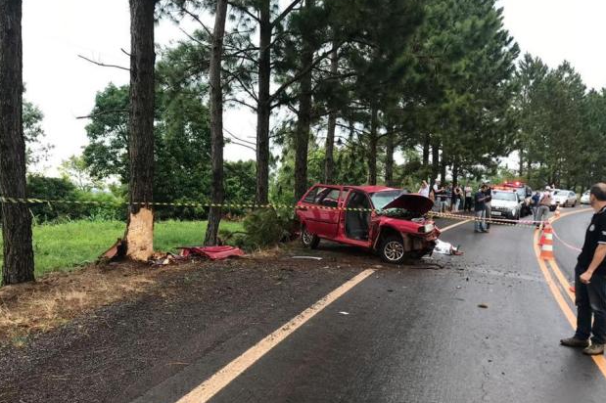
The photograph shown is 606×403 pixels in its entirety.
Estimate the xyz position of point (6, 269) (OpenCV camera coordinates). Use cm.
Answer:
(-427, 98, 649)

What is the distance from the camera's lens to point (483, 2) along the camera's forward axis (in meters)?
29.2

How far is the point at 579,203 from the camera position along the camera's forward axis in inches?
2048

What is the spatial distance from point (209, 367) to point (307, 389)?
928 millimetres

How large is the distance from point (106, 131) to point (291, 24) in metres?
29.0

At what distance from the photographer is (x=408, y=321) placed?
5690mm

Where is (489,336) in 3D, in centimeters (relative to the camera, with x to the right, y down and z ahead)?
(218, 159, 521)

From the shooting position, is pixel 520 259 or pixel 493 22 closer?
pixel 520 259

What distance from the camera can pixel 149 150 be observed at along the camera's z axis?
8.16m

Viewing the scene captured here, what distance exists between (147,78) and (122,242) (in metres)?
2.98

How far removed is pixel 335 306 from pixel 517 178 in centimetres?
6248

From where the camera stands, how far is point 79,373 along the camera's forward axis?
12.5 feet

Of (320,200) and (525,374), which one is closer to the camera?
(525,374)

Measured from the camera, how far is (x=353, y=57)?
10661 mm

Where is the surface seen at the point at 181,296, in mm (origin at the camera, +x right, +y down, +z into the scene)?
(-1667, 1312, 6165)

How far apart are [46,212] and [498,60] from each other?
1299 inches

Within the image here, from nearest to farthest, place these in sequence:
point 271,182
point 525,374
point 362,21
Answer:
point 525,374
point 362,21
point 271,182

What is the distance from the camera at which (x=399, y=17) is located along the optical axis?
961 centimetres

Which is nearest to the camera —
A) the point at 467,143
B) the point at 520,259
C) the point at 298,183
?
the point at 520,259

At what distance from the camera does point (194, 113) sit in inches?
557

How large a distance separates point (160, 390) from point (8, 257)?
14.2ft

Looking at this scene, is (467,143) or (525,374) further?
(467,143)

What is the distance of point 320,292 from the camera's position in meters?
6.78
